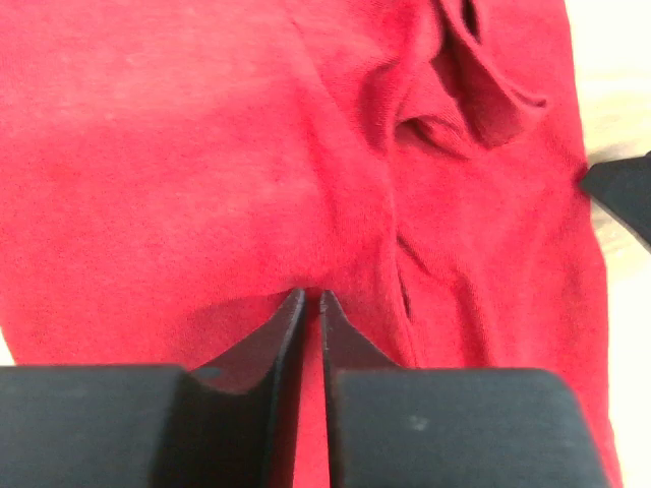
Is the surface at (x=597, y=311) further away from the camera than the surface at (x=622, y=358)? No
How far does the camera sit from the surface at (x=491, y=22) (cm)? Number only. 15.1
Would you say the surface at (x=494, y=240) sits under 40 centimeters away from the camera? Yes
